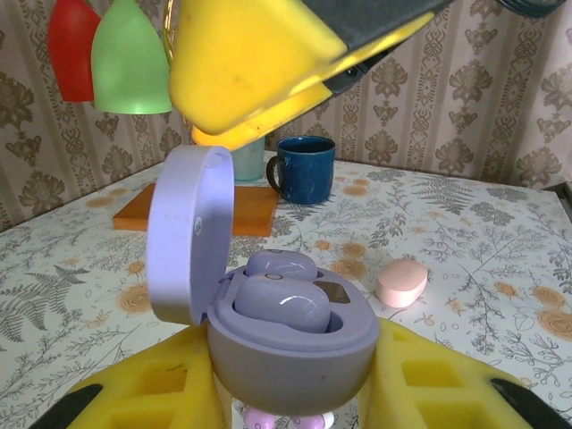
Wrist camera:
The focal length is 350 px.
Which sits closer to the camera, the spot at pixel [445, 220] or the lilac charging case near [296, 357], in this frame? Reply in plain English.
Should be the lilac charging case near [296, 357].
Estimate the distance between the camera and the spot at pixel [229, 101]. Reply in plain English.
I'd estimate 0.077 metres.
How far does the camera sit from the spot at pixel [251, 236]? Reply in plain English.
It's about 0.455 metres away.
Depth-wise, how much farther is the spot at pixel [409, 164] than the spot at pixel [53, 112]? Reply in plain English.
Something like 0.198 metres.
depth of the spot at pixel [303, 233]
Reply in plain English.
Looks like 0.461 metres.
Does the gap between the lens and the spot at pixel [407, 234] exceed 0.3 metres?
Yes.
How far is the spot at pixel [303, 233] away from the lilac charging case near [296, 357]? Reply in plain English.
Close to 0.400 metres.
